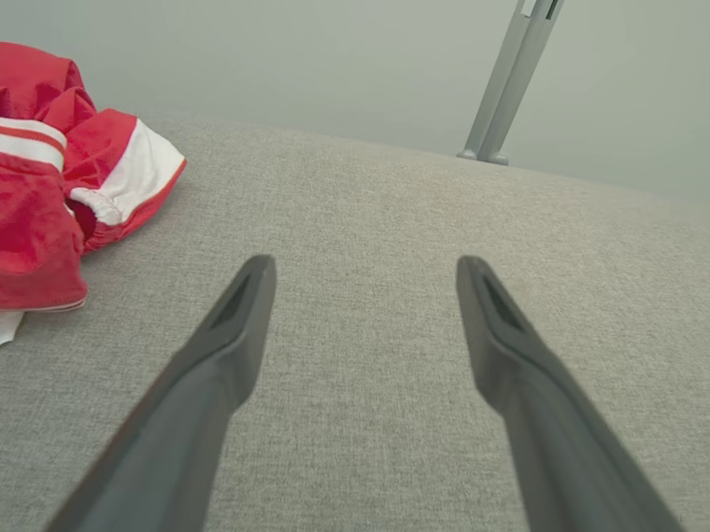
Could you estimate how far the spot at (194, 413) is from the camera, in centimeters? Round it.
7 centimeters
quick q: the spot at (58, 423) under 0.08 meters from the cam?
no
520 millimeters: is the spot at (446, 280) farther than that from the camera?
no
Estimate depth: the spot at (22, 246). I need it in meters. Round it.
0.17 meters
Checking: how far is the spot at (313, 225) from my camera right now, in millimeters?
292 millimeters
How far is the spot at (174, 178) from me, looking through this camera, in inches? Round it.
11 inches
